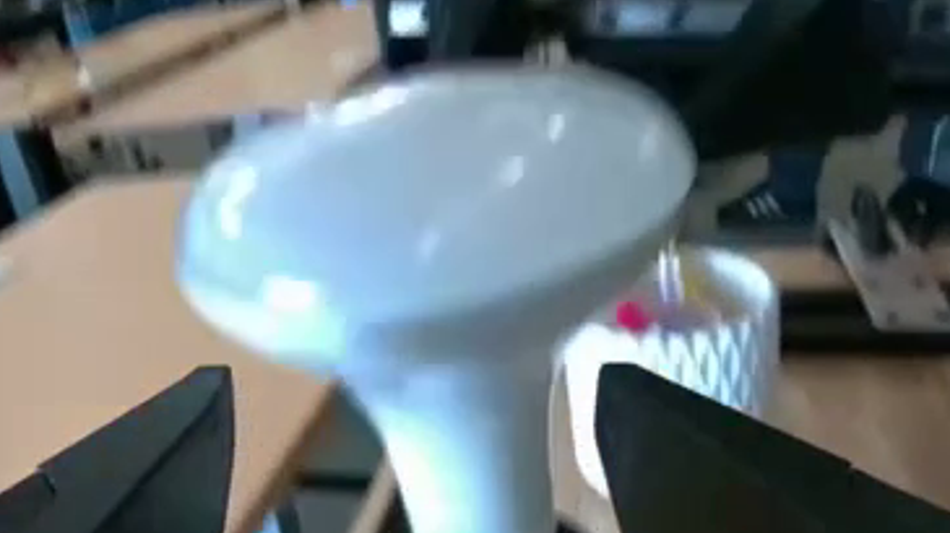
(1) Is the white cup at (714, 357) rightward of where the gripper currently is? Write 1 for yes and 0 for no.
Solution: 1
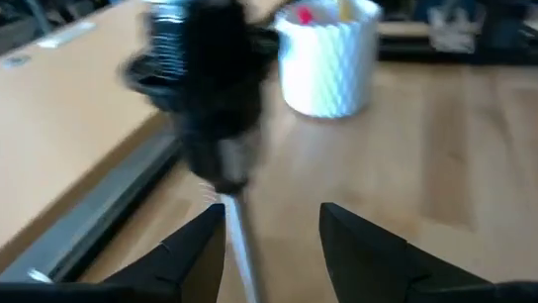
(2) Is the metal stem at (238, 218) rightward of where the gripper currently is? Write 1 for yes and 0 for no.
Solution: 0
